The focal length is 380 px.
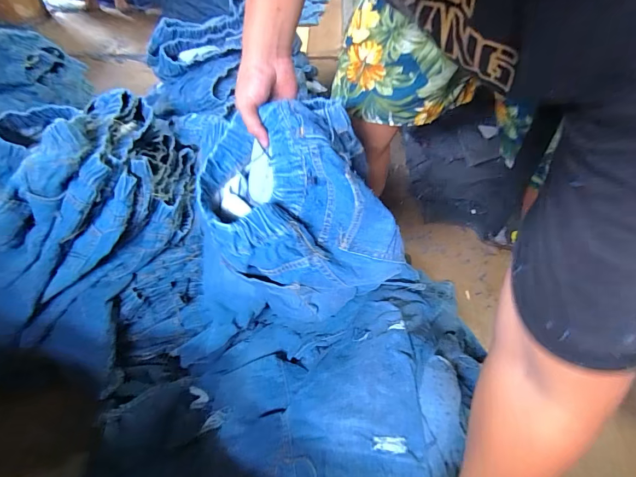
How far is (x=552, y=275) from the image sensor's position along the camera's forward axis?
0.662ft

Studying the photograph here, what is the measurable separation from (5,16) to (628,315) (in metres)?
2.701

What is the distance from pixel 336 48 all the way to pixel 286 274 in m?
1.891

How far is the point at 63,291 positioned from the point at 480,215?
114.8 centimetres

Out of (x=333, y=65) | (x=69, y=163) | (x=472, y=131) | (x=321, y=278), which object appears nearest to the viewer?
(x=321, y=278)

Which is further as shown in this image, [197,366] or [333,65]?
[333,65]

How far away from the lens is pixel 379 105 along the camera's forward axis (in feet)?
2.036

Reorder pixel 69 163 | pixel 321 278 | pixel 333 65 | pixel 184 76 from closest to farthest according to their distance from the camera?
pixel 321 278 → pixel 69 163 → pixel 184 76 → pixel 333 65

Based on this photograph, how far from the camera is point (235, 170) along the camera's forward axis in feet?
1.828

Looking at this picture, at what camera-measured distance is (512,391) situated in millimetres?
279

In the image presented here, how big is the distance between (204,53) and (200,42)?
0.027 metres

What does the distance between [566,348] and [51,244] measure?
0.733m

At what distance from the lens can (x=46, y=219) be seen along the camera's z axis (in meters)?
0.638

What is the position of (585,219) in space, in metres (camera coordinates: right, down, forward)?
(0.126, -0.009, 0.172)

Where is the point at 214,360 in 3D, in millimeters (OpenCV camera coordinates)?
(-214, 256, 810)

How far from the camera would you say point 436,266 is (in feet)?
3.771

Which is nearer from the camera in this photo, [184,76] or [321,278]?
[321,278]

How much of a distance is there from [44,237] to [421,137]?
1.059 m

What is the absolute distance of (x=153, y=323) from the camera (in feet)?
2.736

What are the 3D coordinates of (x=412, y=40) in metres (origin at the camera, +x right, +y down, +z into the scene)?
(0.135, -0.283, 0.534)

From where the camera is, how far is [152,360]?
879 mm

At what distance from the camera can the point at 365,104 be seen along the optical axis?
0.631 meters

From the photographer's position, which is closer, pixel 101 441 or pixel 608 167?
pixel 608 167
